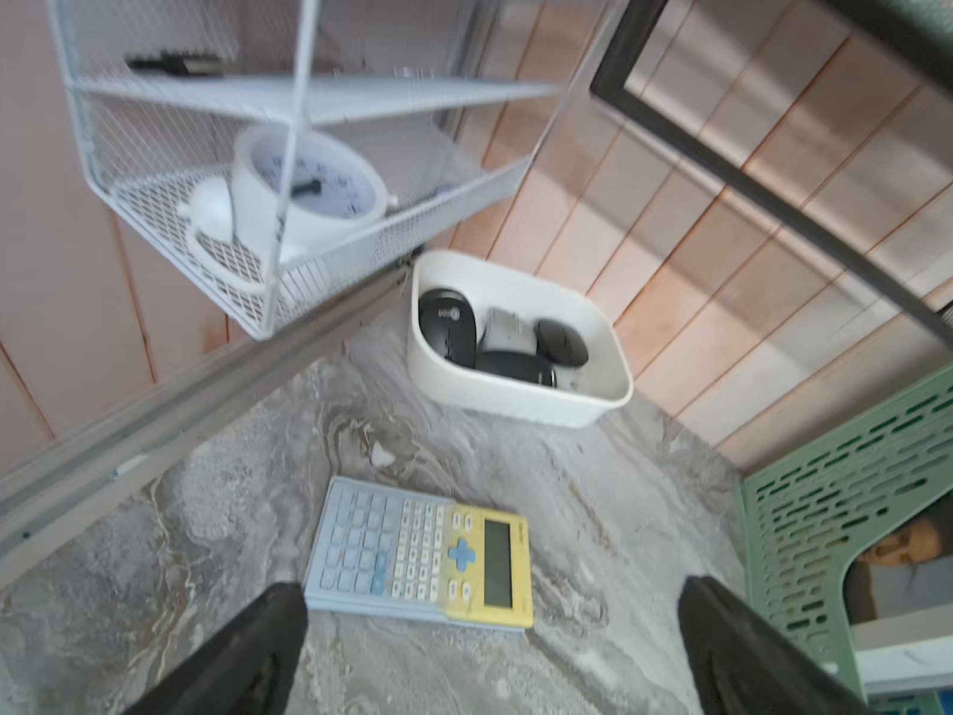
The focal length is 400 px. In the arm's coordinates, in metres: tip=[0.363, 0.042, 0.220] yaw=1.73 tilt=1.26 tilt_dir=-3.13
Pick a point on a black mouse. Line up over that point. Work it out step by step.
Black mouse: pixel (446, 324)
Where the gripper would land: (351, 697)
Error right in the image ≈ 0.020 m
Error up in the image ≈ 0.257 m
Image right, in the arm's axes = (cos(yaw), sin(yaw)) = (cos(1.73), sin(1.73)) = (-0.159, 0.987)
Image up, in the arm's axes = (-sin(yaw), cos(yaw)) = (-0.987, -0.159)
Move = error right × image right + error up × image up = 0.020 × (-0.159, 0.987) + 0.257 × (-0.987, -0.159) = (-0.257, -0.021) m
Target = tip + move = (0.363, 0.042) + (-0.257, -0.021) = (0.106, 0.021) m
Distance to move = √((-0.257)² + (-0.021)²) = 0.258 m
Already lined up (within 0.02 m)? 0.258 ≥ 0.02, so no
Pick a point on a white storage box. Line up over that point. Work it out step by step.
White storage box: pixel (506, 401)
Where the gripper would land: (351, 697)
Error right in the image ≈ 0.094 m
Error up in the image ≈ 0.214 m
Image right, in the arm's axes = (cos(yaw), sin(yaw)) = (cos(1.73), sin(1.73)) = (-0.159, 0.987)
Image up, in the arm's axes = (-sin(yaw), cos(yaw)) = (-0.987, -0.159)
Move = error right × image right + error up × image up = 0.094 × (-0.159, 0.987) + 0.214 × (-0.987, -0.159) = (-0.226, 0.059) m
Target = tip + move = (0.363, 0.042) + (-0.226, 0.059) = (0.137, 0.101) m
Distance to move = √((-0.226)² + 0.059²) = 0.234 m
Already lined up (within 0.02 m)? 0.234 ≥ 0.02, so no
